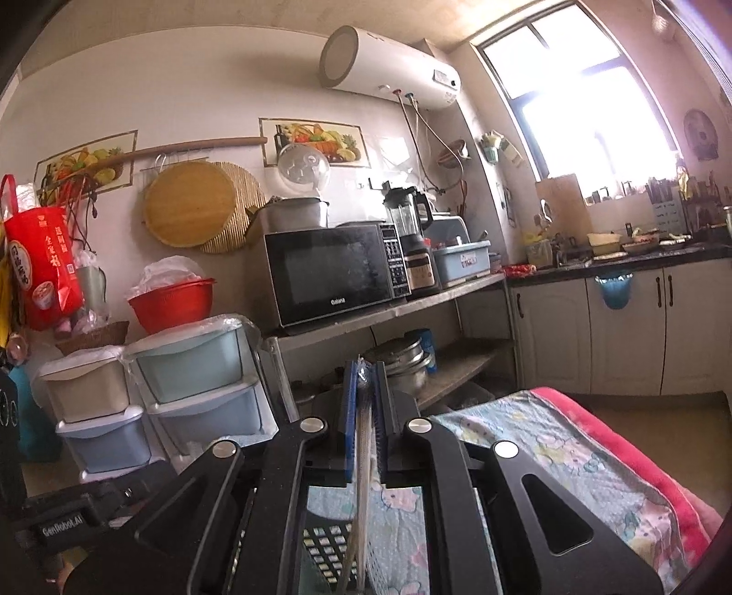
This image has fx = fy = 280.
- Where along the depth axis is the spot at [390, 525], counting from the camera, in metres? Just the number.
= 0.274
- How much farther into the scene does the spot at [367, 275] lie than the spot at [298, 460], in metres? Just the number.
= 0.822
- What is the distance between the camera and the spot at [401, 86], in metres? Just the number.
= 1.250
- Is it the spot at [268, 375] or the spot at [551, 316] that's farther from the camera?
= spot at [551, 316]
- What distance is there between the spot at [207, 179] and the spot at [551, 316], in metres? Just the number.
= 1.642
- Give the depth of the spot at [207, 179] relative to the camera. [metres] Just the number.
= 0.909
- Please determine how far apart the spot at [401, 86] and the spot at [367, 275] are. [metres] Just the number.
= 1.220
